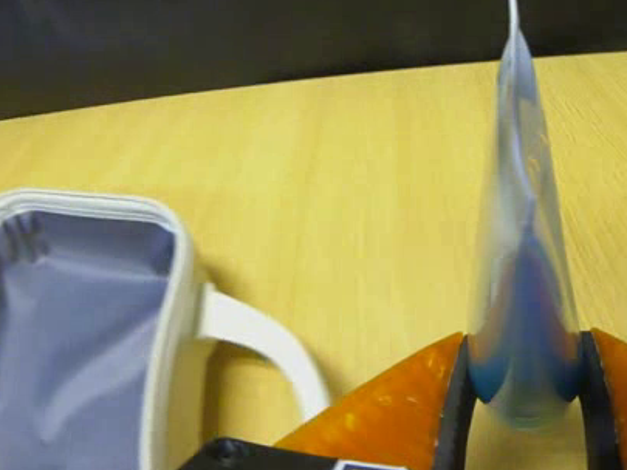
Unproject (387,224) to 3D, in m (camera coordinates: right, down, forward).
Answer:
(0.049, -0.008, 0.325)

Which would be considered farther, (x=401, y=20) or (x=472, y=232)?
(x=401, y=20)

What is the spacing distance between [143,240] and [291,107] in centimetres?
24.2

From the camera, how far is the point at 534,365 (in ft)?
0.332

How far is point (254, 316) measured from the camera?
245 millimetres

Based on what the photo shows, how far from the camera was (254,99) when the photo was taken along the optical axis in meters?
0.501

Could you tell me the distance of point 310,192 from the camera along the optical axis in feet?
1.216

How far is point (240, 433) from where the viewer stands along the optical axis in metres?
0.242

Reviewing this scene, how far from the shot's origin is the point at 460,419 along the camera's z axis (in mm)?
102

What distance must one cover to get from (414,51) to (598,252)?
0.314 metres

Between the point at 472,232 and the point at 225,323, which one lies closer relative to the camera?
the point at 225,323

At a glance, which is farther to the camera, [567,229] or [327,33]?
[327,33]

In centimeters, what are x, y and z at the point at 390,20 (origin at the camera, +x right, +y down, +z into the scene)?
(6.5, -23.6, 43.7)

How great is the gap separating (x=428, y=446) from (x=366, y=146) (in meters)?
0.336

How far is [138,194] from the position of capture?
0.422m

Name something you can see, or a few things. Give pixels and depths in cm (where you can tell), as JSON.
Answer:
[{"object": "table", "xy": [355, 183], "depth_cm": 36.5}, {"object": "tube", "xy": [520, 246]}]

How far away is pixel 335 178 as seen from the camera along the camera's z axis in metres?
0.377
